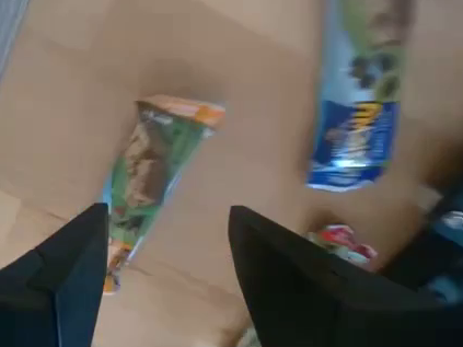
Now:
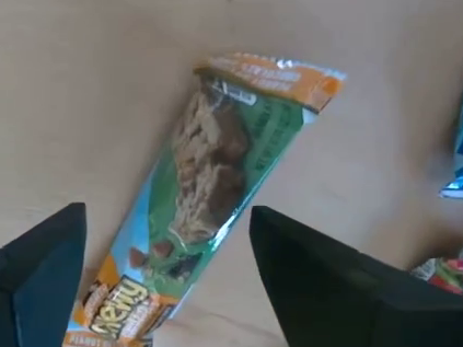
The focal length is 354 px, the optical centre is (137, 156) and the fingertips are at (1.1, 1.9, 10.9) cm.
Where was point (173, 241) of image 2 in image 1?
[125, 206]
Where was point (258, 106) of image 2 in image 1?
[173, 125]
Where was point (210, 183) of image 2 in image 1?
[145, 170]
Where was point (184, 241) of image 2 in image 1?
[131, 206]
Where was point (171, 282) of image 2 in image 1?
[126, 234]
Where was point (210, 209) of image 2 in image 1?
[146, 186]
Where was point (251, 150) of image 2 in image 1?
[169, 151]
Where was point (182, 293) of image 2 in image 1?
[135, 242]
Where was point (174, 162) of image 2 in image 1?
[124, 157]
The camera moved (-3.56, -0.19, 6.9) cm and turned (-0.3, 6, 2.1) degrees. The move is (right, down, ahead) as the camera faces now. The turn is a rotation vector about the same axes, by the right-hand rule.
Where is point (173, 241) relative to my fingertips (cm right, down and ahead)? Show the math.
In image 1: (125, 206)
Lens distortion: small
Without the rotation = (125, 206) rotated by (0.3, -6, -2.1) degrees = (89, 206)
Disparity in x = 89 - 173 = -84 px
Pixels from centre = 89 - 137 = -48 px
Depth = (focal length · move right - pixels from centre · move ahead) / disparity = (354 · (-3.56) - (-48) · 6.9) / (-84) = (-1260.24 - (-331.2)) / (-84) = -929.04 / (-84) = 11.1 cm
Right of the camera = (x - centre x) · depth / focal length = (173 - 137) · 11.1 / 354 = 1.1 cm
Down from the camera = (y - centre y) · depth / focal length = (241 - 156) · 11.1 / 354 = 2.7 cm
Offset = (right, down, depth) - fingertips = (1.1, 2.7, 11.1) - (1.1, 1.9, 10.9) = (0.0, 0.8, 0.2) cm
Is that point where the fingertips would close? yes
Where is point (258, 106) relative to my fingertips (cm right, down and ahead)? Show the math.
In image 1: (173, 125)
Lens distortion: small
Without the rotation = (173, 125) rotated by (0.3, -6, -2.1) degrees = (135, 123)
Disparity in x = 135 - 258 = -123 px
Pixels from centre = 135 - 137 = -2 px
Depth = (focal length · move right - pixels from centre · move ahead) / disparity = (354 · (-3.56) - (-2) · 6.9) / (-123) = (-1260.24 - (-13.8)) / (-123) = -1246.44 / (-123) = 10.1 cm
Right of the camera = (x - centre x) · depth / focal length = (258 - 137) · 10.1 / 354 = 3.5 cm
Down from the camera = (y - centre y) · depth / focal length = (106 - 156) · 10.1 / 354 = -1.4 cm
Offset = (right, down, depth) - fingertips = (3.5, -1.4, 10.1) - (1.1, 1.9, 10.9) = (2.4, -3.3, -0.8) cm
Is that point where the fingertips would close? no
